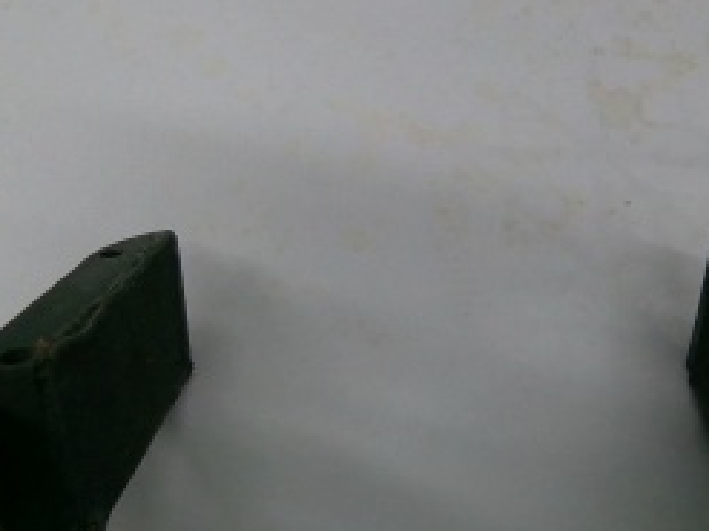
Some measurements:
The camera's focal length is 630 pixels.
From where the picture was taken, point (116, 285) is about 75 millimetres away.
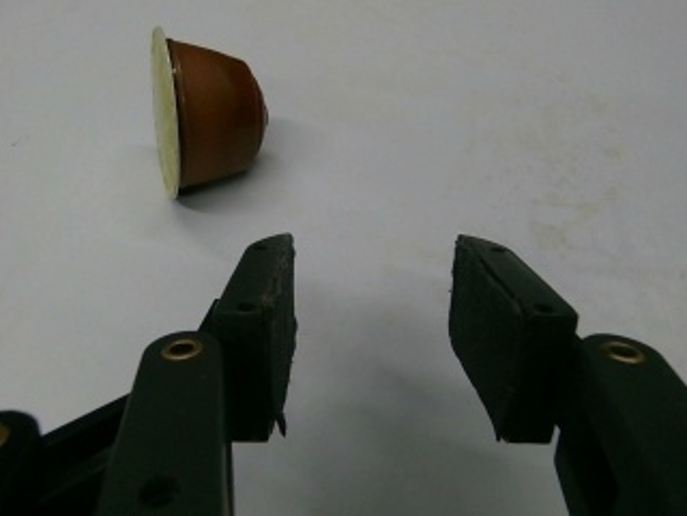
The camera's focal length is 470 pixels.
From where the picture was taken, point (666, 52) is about 217 millimetres away.
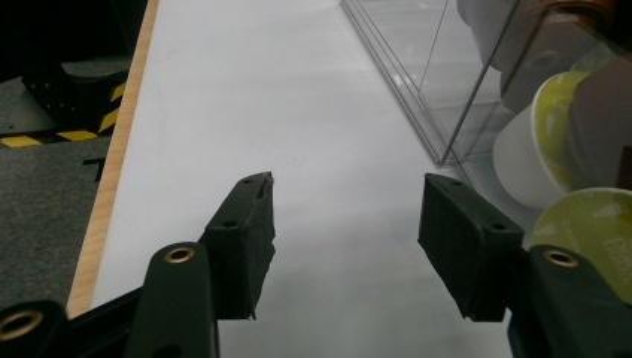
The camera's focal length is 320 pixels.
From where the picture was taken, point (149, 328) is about 50 millimetres away.
